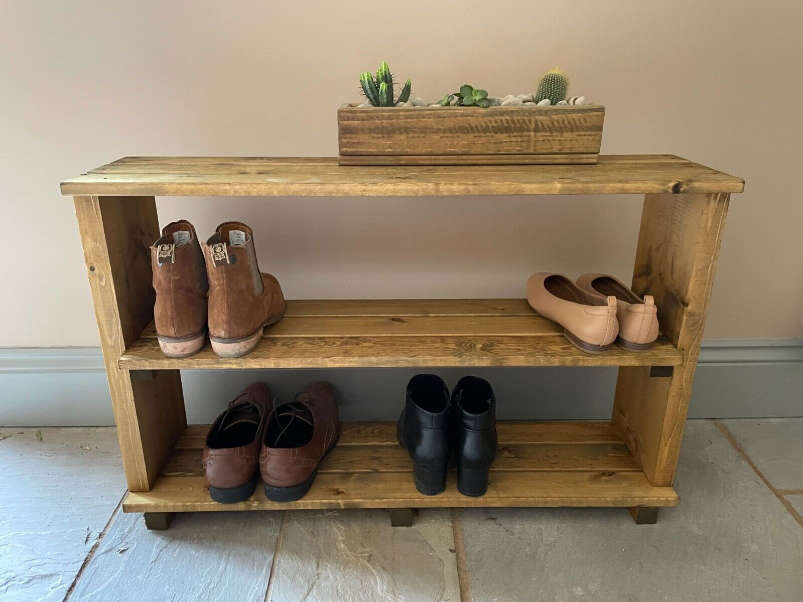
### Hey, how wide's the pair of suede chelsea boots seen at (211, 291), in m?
around 0.178 m

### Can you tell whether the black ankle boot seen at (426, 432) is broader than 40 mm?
yes

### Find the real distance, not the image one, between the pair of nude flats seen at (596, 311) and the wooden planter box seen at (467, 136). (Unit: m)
around 0.260 m

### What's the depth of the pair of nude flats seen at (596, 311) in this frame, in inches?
around 39.4 in

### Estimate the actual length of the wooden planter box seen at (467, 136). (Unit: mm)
around 308 mm

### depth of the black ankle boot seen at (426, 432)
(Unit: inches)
around 41.4 in

